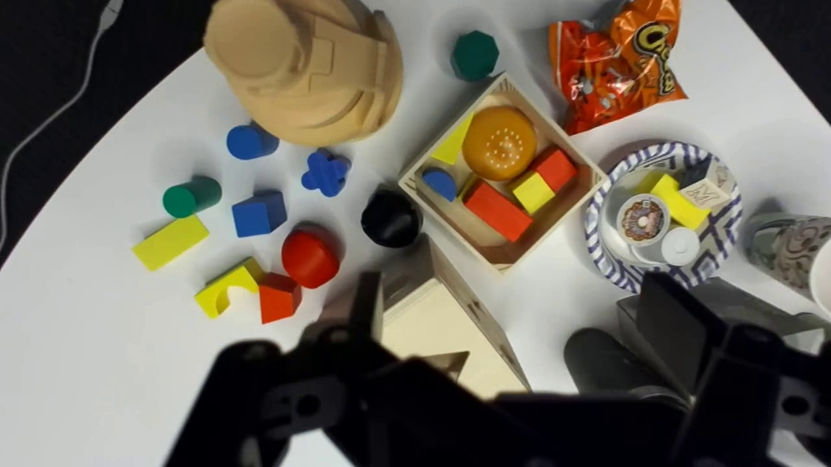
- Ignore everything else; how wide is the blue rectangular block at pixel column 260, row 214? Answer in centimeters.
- 3.7cm
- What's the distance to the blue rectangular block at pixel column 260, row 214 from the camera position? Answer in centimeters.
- 41.9cm
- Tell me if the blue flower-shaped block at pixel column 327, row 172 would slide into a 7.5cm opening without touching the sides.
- Yes
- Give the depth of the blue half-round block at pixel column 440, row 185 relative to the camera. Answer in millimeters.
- 442mm
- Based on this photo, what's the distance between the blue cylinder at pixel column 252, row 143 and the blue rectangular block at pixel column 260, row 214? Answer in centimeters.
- 6.2cm
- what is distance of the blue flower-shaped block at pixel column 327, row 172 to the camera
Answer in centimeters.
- 43.3cm
